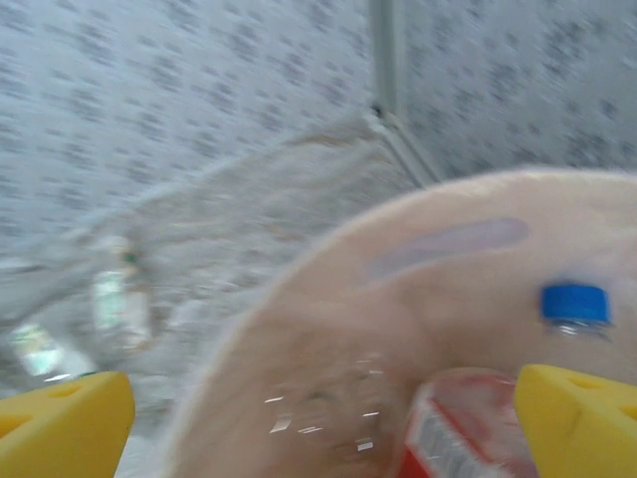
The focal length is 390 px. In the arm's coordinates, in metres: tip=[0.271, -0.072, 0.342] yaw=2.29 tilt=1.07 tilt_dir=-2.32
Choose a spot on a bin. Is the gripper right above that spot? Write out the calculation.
Bin: pixel (398, 259)
Going straight down, the gripper lands: below the picture
Error right in the picture: about 0.025 m
Error up in the picture: about 0.066 m
Picture right, in the arm's axes = (cos(yaw), sin(yaw)) = (cos(2.29), sin(2.29)) = (-0.659, 0.752)
Picture up, in the arm's axes = (-sin(yaw), cos(yaw)) = (-0.752, -0.659)
Move = error right * picture right + error up * picture up = 0.025 * (-0.659, 0.752) + 0.066 * (-0.752, -0.659) = (-0.066, -0.025) m
Goal = tip + move = (0.271, -0.072) + (-0.066, -0.025) = (0.205, -0.097) m
Length of the move = sqrt((-0.066)^2 + (-0.025)^2) = 0.071 m
Lined up (within 0.02 m)? 0.071 >= 0.02, so no
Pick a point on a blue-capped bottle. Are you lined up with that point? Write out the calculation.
Blue-capped bottle: pixel (574, 304)
Going straight down, the gripper lands: below the picture
Error right in the picture: about 0.111 m
Error up in the picture: about 0.060 m
Picture right, in the arm's axes = (cos(yaw), sin(yaw)) = (cos(2.29), sin(2.29)) = (-0.659, 0.752)
Picture up, in the arm's axes = (-sin(yaw), cos(yaw)) = (-0.752, -0.659)
Move = error right * picture right + error up * picture up = 0.111 * (-0.659, 0.752) + 0.060 * (-0.752, -0.659) = (-0.118, 0.044) m
Goal = tip + move = (0.271, -0.072) + (-0.118, 0.044) = (0.153, -0.028) m
Length of the move = sqrt((-0.118)^2 + 0.044^2) = 0.126 m
Lined up (within 0.02 m)? 0.126 >= 0.02, so no
